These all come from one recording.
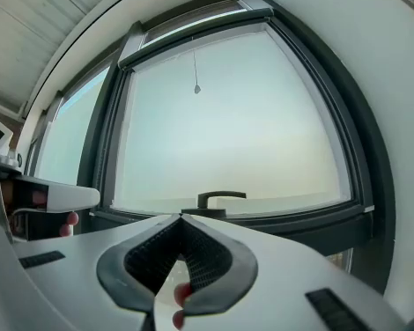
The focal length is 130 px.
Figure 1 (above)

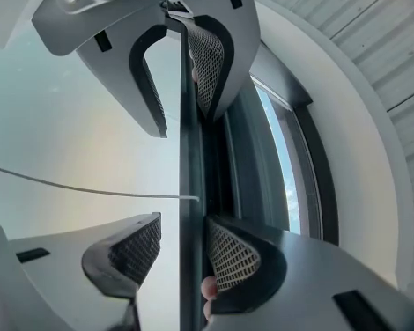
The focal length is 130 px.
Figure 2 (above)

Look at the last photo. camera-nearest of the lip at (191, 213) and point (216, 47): point (216, 47)
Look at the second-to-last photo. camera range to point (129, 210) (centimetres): 40
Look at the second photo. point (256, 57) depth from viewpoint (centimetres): 38
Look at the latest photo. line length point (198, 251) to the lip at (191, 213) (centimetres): 3
